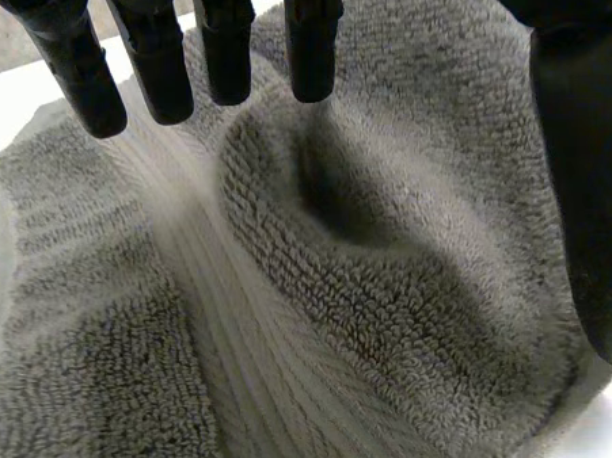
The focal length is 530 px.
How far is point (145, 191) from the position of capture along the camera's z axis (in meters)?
0.219

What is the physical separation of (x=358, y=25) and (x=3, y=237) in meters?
0.165

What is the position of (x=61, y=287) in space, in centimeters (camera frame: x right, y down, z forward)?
(-7.9, 1.9, 17.4)

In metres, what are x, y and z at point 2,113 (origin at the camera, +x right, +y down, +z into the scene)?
(-0.254, -0.097, 0.463)

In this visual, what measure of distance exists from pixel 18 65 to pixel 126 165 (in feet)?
1.566

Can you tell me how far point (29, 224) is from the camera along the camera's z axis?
0.226 meters

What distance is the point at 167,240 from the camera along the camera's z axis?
0.183m

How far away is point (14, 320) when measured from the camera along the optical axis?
160 millimetres

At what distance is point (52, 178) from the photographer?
25.0cm

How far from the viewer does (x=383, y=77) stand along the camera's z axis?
0.178 m

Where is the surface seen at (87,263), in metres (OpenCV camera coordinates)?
(-0.074, 0.012, 0.184)

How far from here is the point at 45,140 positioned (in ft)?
0.858

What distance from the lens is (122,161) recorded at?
0.240m

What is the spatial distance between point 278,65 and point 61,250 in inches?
4.38

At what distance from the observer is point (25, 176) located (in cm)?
25.7
